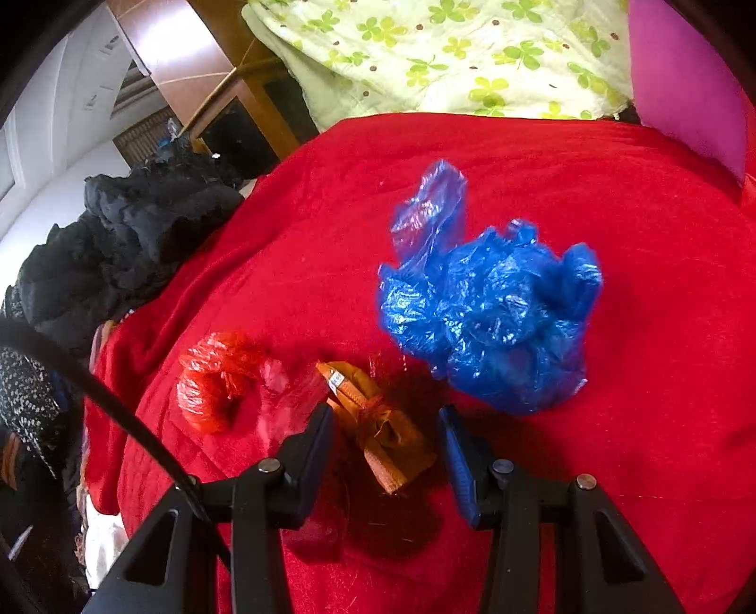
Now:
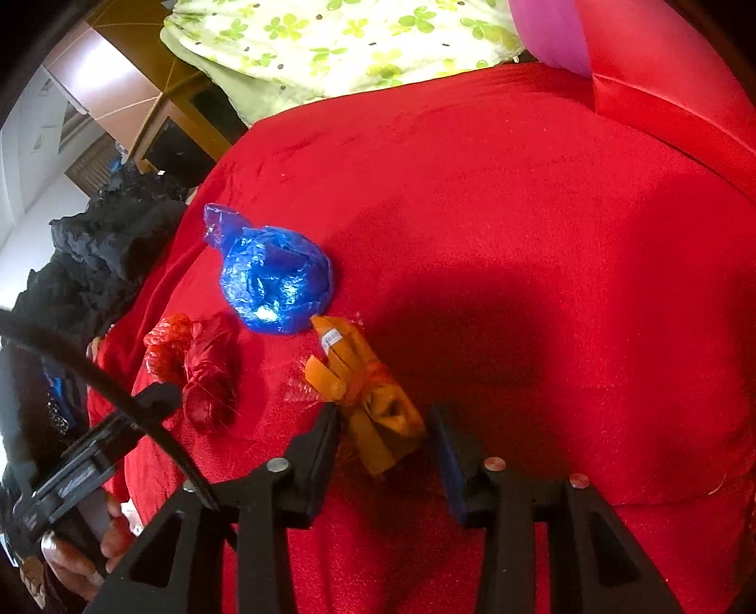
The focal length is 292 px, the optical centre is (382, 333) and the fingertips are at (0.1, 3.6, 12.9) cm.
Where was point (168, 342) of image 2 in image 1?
[219, 371]
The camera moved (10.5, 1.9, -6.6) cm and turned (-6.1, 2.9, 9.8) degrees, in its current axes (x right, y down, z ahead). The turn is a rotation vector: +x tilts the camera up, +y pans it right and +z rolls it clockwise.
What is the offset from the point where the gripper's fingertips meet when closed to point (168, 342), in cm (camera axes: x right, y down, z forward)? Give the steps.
In image 1: (219, 371)
Lens distortion: too large to triangulate
Depth by eye ≈ 24.8 cm
Right of the camera ≈ -22.7 cm
Down from the camera ≈ 1.0 cm
From the fingertips = (right, down, depth) - fingertips = (-22.7, 1.0, 24.8) - (0.1, 3.6, 12.9) = (-22.8, -2.6, 11.9) cm
Is that point where the fingertips would close? no
